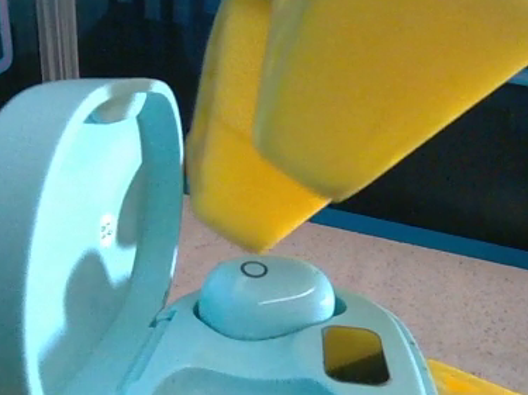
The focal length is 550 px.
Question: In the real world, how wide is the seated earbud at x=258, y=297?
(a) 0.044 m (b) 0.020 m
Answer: b

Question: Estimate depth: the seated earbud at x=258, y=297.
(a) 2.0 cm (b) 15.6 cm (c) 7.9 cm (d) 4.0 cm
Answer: c

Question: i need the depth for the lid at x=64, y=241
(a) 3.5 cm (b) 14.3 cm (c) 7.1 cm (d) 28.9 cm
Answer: c

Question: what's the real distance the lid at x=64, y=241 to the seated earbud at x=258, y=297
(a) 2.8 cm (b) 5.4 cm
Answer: a

